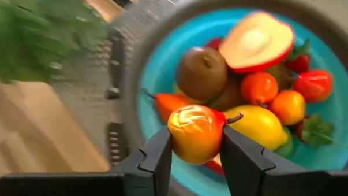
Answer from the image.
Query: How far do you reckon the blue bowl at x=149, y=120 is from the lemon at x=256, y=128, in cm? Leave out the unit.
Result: 8.9
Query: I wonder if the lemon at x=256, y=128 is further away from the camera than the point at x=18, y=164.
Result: No
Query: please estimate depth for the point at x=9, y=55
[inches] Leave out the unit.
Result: 9.0
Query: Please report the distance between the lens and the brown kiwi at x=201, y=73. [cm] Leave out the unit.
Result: 16.0
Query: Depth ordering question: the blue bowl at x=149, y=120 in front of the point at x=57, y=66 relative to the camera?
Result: Yes
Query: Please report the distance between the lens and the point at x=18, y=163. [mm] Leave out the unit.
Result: 365
